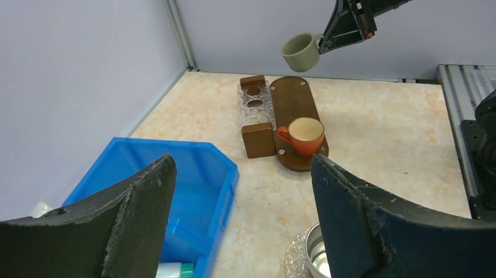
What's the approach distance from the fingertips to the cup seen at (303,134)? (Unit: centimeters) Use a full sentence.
Measured along the approach axis, the fingertips are short of the cup seen at (303,134) by 22.0 cm.
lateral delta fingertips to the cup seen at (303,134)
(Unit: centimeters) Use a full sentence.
With respect to the gripper tips, the lateral displacement of the cup seen at (303,134) is 10.6 cm right.
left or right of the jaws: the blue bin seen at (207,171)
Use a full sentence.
To center on the blue bin seen at (207,171), the arm must translate left.
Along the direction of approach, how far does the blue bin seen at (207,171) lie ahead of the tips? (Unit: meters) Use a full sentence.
Depth-wise, along the approach, the blue bin seen at (207,171) lies in front of the fingers by 0.182 m.
